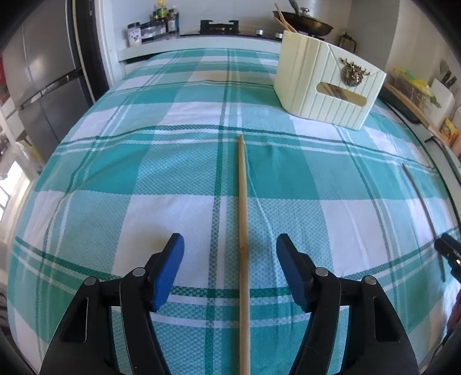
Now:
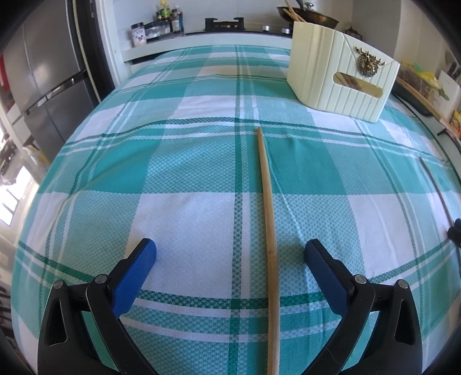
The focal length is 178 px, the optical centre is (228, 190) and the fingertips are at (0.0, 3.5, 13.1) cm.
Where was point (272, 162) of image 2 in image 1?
[250, 168]
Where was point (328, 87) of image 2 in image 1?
[312, 96]
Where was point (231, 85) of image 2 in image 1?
[219, 91]
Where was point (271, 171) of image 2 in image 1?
[248, 176]
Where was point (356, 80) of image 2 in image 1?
[341, 90]
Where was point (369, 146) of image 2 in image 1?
[349, 153]
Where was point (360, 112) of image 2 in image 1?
[343, 120]
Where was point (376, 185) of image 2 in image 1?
[351, 191]
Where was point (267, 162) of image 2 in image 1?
[245, 168]
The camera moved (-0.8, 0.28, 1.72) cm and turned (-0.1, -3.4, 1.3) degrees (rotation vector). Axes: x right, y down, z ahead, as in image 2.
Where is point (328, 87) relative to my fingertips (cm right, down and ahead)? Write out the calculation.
Same point in image 1: (312, 96)
Lens distortion: too large to triangulate
Depth ≈ 18.2 cm
Right of the camera ≈ 13.4 cm
Down from the camera ≈ -13.9 cm
From the fingertips = (right, down, depth) - fingertips = (13.4, -13.9, 18.2) - (0.0, 3.5, 13.1) = (13.4, -17.4, 5.1) cm
If I closed now, would that point be between the fingertips? no
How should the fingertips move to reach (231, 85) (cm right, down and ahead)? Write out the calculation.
Same point in image 1: (219, 91)
Lens distortion: too large to triangulate
Depth ≈ 25.4 cm
Right of the camera ≈ 0.4 cm
Down from the camera ≈ -17.2 cm
From the fingertips = (right, down, depth) - fingertips = (0.4, -17.2, 25.4) - (0.0, 3.5, 13.1) = (0.4, -20.7, 12.3) cm
If I closed now, would that point be between the fingertips? no
